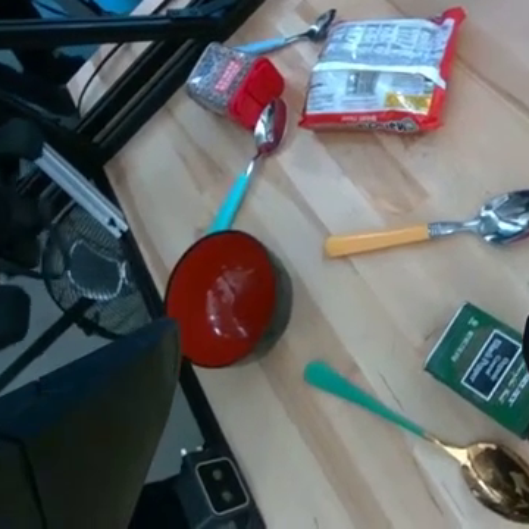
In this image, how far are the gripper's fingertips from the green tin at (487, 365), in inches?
9.4 inches.

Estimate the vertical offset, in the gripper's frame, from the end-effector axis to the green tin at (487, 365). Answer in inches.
4.8 inches down.

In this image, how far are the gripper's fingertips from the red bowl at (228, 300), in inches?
12.8 inches.

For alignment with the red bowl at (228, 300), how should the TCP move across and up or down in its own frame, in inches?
3.5 inches left and 4.9 inches down.

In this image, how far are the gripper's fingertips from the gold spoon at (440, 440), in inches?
10.8 inches.

